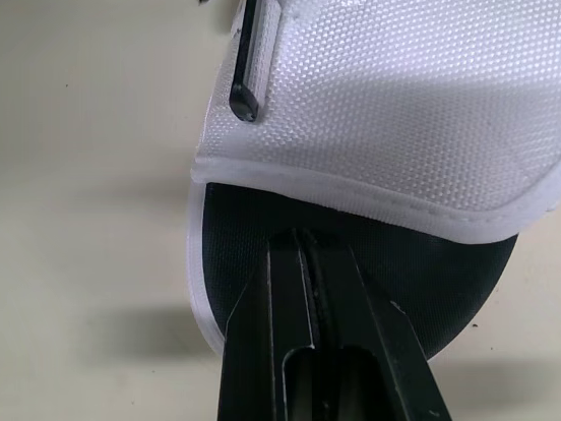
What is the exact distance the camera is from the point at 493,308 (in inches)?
4.52

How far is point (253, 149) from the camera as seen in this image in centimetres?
8.8

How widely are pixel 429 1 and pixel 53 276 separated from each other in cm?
11.4

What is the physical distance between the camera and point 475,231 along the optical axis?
86 mm

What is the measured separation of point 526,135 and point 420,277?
41 millimetres

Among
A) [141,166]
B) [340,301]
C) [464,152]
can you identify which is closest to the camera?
[340,301]

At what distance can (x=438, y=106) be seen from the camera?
0.289 ft

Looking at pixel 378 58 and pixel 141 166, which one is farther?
pixel 141 166

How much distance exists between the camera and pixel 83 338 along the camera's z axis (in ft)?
0.322

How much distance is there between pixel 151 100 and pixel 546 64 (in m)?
0.100

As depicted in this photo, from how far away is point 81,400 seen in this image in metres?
0.095

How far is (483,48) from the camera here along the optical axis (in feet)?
0.298

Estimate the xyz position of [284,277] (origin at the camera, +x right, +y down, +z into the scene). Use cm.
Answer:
(0.1, 1.2, 7.1)

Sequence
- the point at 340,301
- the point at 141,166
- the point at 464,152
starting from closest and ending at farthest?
1. the point at 340,301
2. the point at 464,152
3. the point at 141,166

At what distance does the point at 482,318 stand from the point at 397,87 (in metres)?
0.070

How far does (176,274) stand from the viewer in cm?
10.5

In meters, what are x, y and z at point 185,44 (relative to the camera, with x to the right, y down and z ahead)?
(-0.029, -0.051, 0.121)

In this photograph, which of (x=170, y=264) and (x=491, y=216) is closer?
(x=491, y=216)

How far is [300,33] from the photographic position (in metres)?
0.089

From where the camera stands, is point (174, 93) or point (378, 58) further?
point (174, 93)

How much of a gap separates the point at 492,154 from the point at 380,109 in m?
0.026

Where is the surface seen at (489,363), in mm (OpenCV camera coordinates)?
(58, 42, 111)

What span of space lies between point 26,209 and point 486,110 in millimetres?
116
